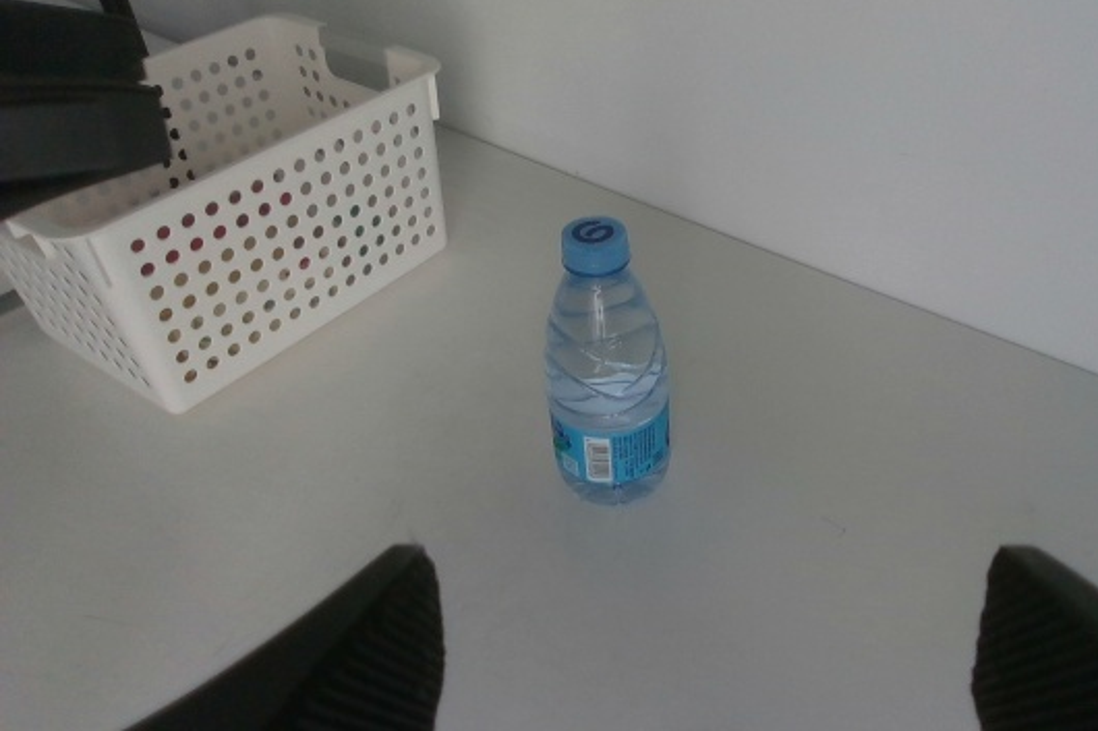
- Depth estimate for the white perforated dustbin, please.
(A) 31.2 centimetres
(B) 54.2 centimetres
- B
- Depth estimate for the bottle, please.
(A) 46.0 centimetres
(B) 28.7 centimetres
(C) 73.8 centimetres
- A
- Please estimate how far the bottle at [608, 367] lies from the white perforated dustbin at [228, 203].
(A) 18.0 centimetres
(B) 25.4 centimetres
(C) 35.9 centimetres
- B
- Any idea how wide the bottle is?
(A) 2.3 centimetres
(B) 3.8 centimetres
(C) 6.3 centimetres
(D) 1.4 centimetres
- C
